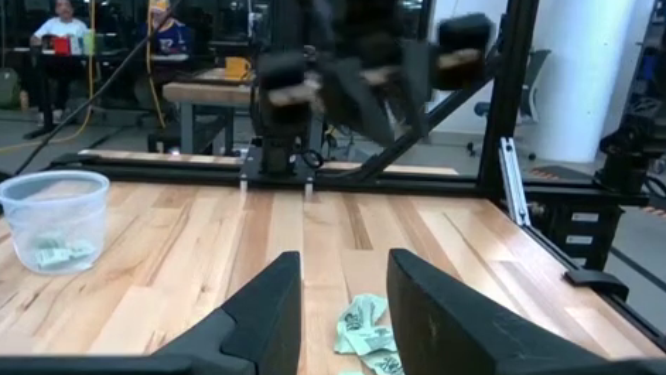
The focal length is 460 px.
Pixel x=641, y=273 is at a depth of 2464 mm.
The distance from pixel x=0, y=6 to pixel x=627, y=149 is 4722 mm.
The depth of pixel x=590, y=140 exceeds that of pixel x=454, y=41 by 3409 mm.
Pixel x=24, y=304 appears at a camera distance of 400 mm.
From the look of it, pixel x=0, y=6 is 3760 mm from the camera.
A straight line from pixel x=269, y=238 to pixel x=24, y=304 would be 276 mm long.
Seen from the camera, pixel x=627, y=149 lies at a depth of 821 mm.
From where the picture was taken, pixel x=269, y=238 is about 586 mm away.
